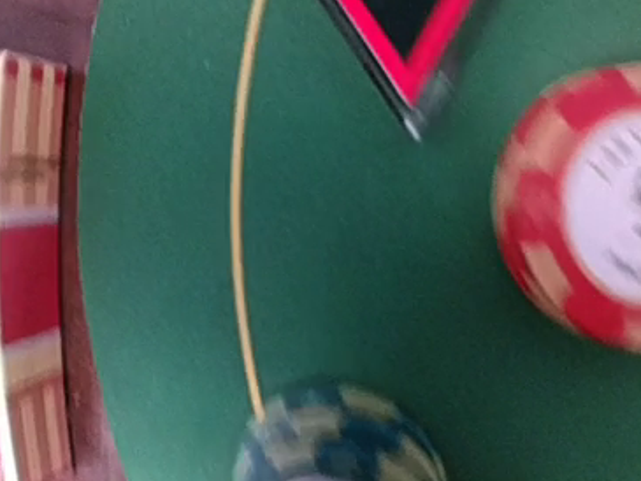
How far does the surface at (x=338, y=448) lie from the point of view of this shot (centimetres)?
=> 9 cm
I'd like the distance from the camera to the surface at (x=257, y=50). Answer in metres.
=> 0.10 m
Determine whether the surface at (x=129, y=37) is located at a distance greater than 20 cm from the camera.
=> Nope
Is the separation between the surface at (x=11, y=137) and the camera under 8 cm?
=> Nope
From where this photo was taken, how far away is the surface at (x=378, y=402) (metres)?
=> 0.10 m
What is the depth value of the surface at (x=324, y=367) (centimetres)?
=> 10 cm
